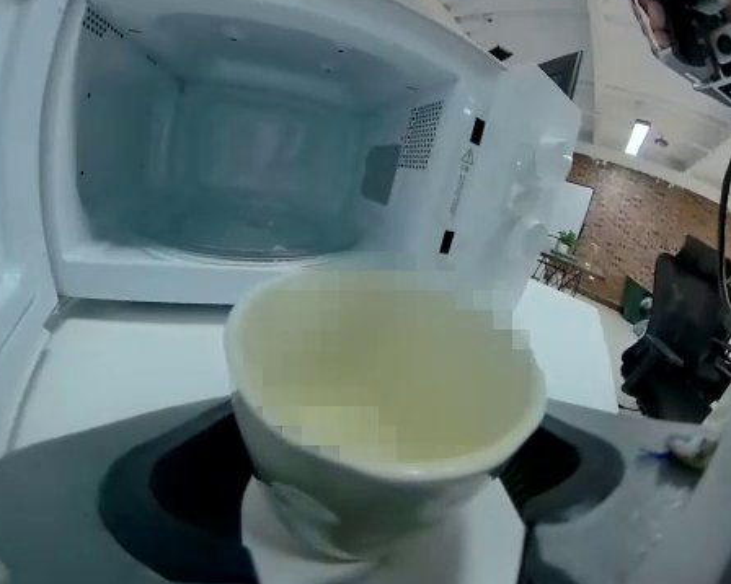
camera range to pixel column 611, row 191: 2744 millimetres
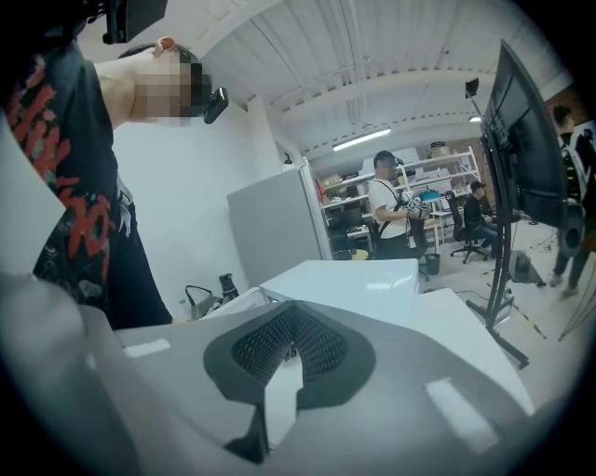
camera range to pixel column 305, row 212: 747 millimetres
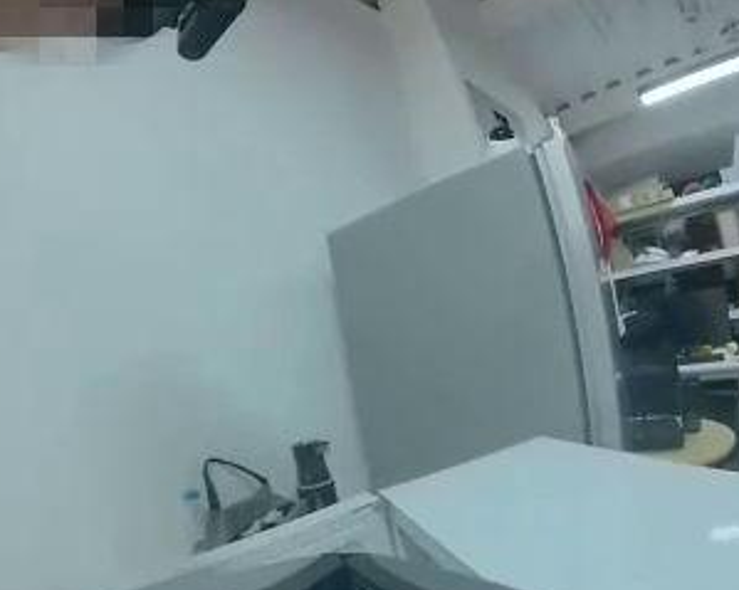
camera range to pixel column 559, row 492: 318 millimetres
